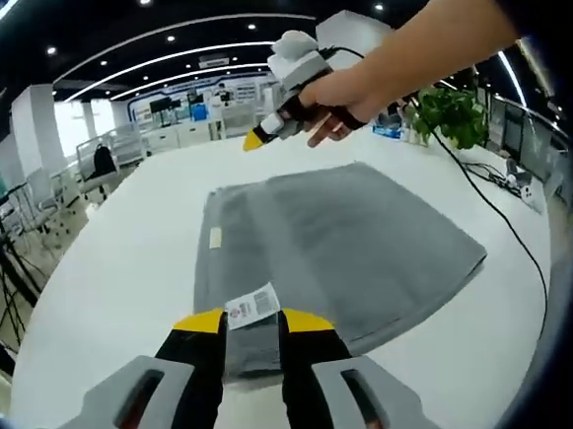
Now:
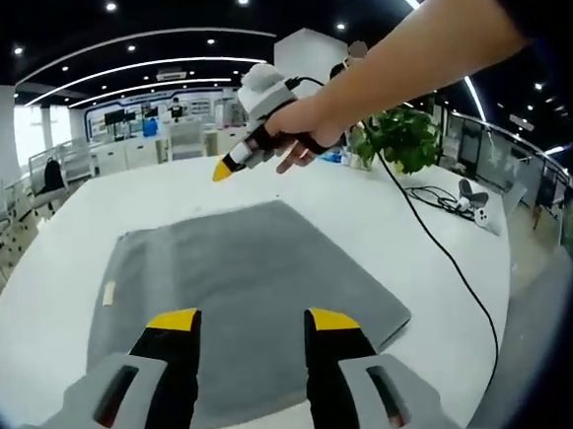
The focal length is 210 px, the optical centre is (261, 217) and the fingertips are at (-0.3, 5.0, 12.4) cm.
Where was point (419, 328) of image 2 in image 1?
[490, 270]
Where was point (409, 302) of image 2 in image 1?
[483, 243]
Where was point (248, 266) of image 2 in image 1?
[347, 212]
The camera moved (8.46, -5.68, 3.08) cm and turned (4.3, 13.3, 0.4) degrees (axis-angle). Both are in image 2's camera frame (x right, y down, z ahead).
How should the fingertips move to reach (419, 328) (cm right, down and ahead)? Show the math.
Same point in image 1: (490, 270)
Lens distortion: too large to triangulate
Estimated depth ≈ 17.4 cm
Right of the camera ≈ 19.4 cm
Down from the camera ≈ 13.7 cm
From the fingertips = (right, down, depth) - fingertips = (19.4, 13.7, 17.4) - (-0.3, 5.0, 12.4) = (19.7, 8.7, 5.0) cm
Between the fingers? no
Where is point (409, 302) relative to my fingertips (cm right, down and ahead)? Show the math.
Same point in image 1: (483, 243)
Lens distortion: too large to triangulate
Estimated depth ≈ 21.5 cm
Right of the camera ≈ 20.1 cm
Down from the camera ≈ 11.5 cm
From the fingertips = (right, down, depth) - fingertips = (20.1, 11.5, 21.5) - (-0.3, 5.0, 12.4) = (20.4, 6.5, 9.1) cm
Between the fingers? no
